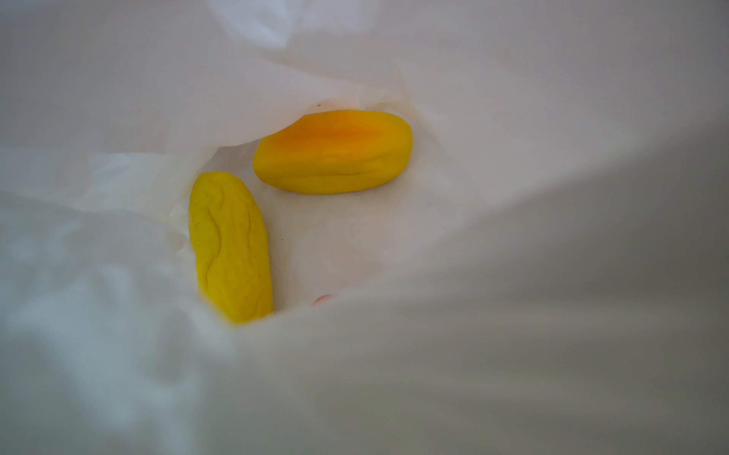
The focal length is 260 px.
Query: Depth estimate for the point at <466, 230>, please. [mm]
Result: Depth: 183 mm.
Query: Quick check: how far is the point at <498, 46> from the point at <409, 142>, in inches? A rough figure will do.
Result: Straight line: 6 in.
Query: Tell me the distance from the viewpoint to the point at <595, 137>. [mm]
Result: Approximately 194 mm.
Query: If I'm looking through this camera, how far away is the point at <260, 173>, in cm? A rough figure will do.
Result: Maybe 20 cm.
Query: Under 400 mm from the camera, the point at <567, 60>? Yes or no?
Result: Yes
